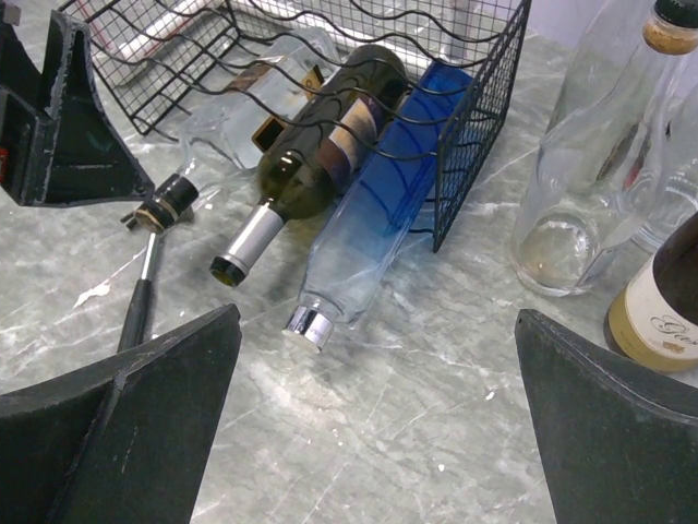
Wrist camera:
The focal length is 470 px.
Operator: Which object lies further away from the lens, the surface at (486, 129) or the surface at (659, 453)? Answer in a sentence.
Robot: I'd go with the surface at (486, 129).
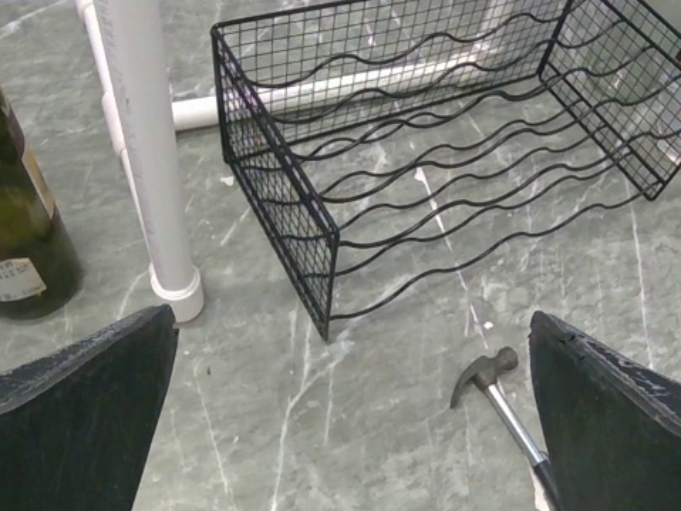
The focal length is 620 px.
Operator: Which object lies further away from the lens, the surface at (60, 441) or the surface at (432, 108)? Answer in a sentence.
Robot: I'd go with the surface at (432, 108).
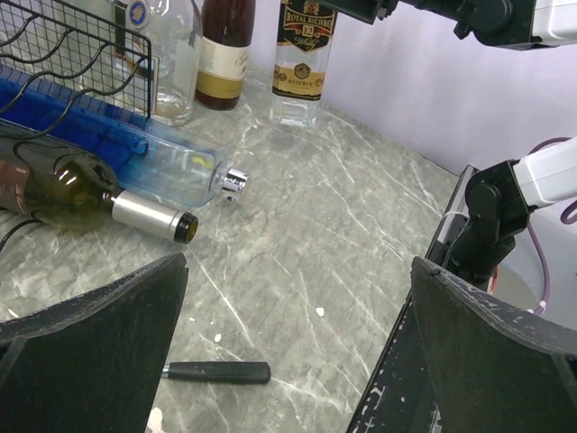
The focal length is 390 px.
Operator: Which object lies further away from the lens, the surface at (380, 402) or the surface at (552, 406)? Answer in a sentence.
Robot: I'd go with the surface at (380, 402).
